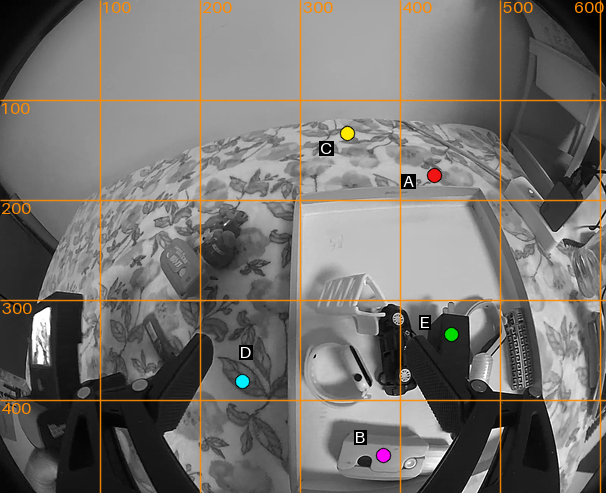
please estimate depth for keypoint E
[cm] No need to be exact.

15 centimetres

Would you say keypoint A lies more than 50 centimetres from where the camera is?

no

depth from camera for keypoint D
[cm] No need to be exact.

19 centimetres

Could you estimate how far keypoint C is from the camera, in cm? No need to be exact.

35 centimetres

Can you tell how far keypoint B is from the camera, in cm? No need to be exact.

13 centimetres

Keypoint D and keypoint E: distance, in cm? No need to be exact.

18 centimetres

